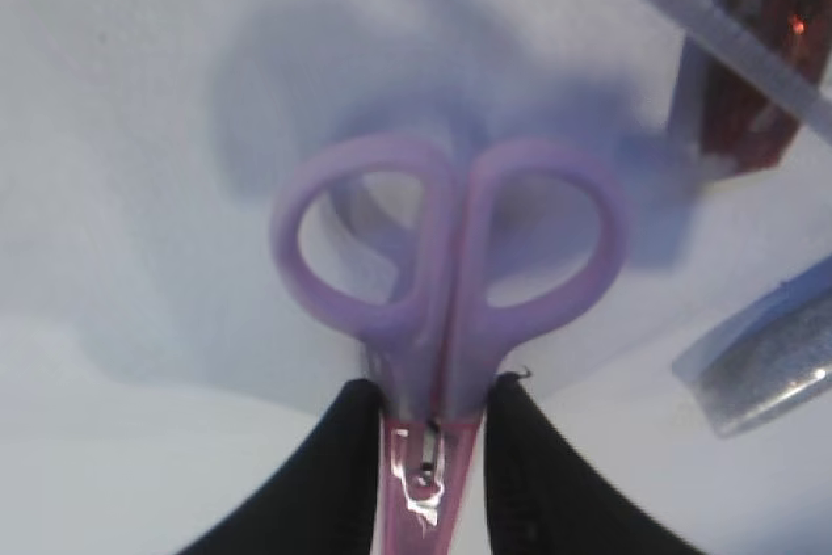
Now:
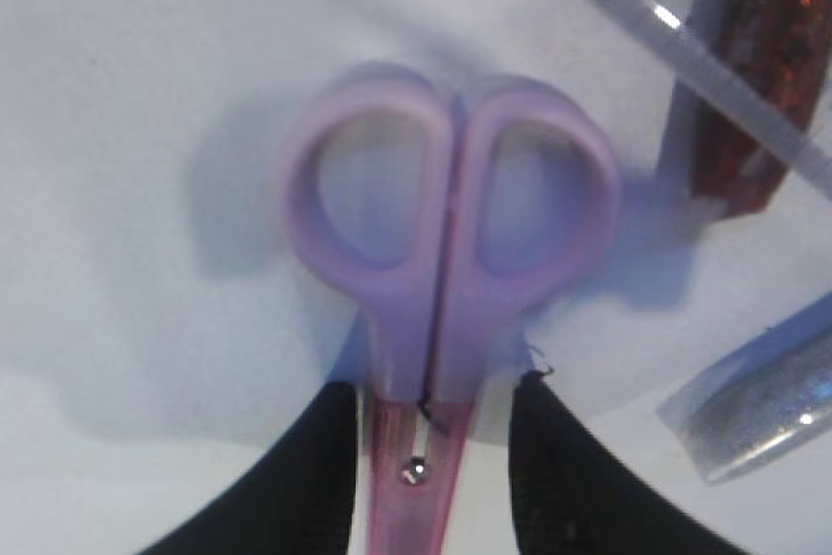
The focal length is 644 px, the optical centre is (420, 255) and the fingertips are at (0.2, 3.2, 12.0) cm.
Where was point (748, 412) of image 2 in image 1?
[760, 367]
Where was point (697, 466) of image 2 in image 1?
[709, 419]
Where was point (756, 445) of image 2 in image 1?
[768, 399]
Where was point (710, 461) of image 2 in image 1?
[722, 414]
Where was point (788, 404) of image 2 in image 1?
[800, 359]
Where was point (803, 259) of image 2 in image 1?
[814, 212]
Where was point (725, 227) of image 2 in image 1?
[735, 182]
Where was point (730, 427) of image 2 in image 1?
[742, 381]
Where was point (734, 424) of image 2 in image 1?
[746, 379]
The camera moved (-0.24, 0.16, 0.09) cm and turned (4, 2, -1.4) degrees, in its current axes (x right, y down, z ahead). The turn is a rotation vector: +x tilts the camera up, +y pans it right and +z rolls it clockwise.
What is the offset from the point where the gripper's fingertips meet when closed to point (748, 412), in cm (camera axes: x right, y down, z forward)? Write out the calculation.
In image 1: (760, 367)
Lens distortion: small
Corrected for the turn = (760, 367) rotated by (-4, -2, 1.4) degrees = (733, 420)
Disparity in x = 733 − 748 = -15 px
Pixels from centre = 733 − 420 = 313 px
Depth = (focal length × move right − pixels from centre × move ahead) / disparity = (644 × (-0.24) − 313 × 0.09) / (-15) = (-154.56 − 28.17) / (-15) = -182.73 / (-15) = 12.2 cm
Right of the camera = (x − centre x) × depth / focal length = (748 − 420) × 12.2 / 644 = 6.2 cm
Down from the camera = (y − centre y) × depth / focal length = (412 − 255) × 12.2 / 644 = 3.0 cm
From the fingertips = (right, down, depth) − fingertips = (6.2, 3.0, 12.2) − (0.2, 3.2, 12.0) = (6.0, -0.2, 0.2) cm
If I closed now, would that point be between the fingertips? no
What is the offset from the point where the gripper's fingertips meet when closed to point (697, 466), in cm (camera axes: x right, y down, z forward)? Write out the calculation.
In image 1: (709, 419)
Lens distortion: small
Corrected for the turn = (709, 419) rotated by (-4, -2, 1.4) degrees = (683, 472)
Disparity in x = 683 − 697 = -14 px
Pixels from centre = 683 − 420 = 263 px
Depth = (focal length × move right − pixels from centre × move ahead) / disparity = (644 × (-0.24) − 263 × 0.09) / (-14) = (-154.56 − 23.67) / (-14) = -178.23 / (-14) = 12.7 cm
Right of the camera = (x − centre x) × depth / focal length = (697 − 420) × 12.7 / 644 = 5.5 cm
Down from the camera = (y − centre y) × depth / focal length = (466 − 255) × 12.7 / 644 = 4.2 cm
From the fingertips = (right, down, depth) − fingertips = (5.5, 4.2, 12.7) − (0.2, 3.2, 12.0) = (5.3, 1.0, 0.7) cm
If I closed now, would that point be between the fingertips? no
